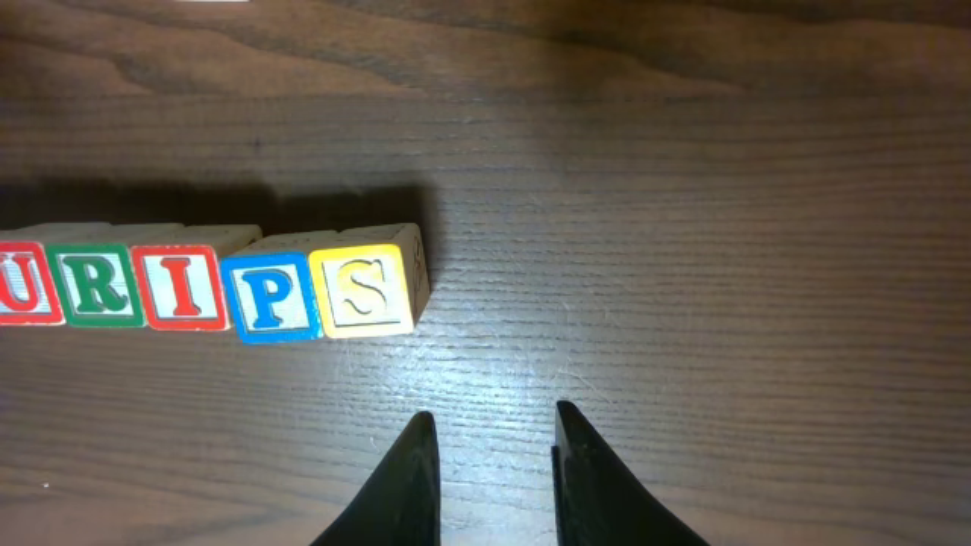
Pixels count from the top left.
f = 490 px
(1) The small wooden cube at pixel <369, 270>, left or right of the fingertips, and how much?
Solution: 35mm left
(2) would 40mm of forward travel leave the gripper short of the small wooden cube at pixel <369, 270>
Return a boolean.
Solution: true
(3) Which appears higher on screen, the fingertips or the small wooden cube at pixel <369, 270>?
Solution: the small wooden cube at pixel <369, 270>
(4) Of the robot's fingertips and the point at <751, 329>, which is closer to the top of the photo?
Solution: the point at <751, 329>
